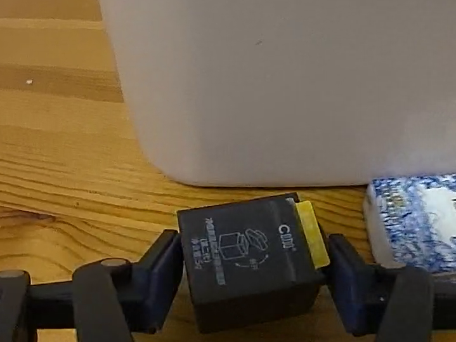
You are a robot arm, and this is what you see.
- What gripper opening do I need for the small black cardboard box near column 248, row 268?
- 3.5 cm
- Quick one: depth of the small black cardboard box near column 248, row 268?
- 12.7 cm
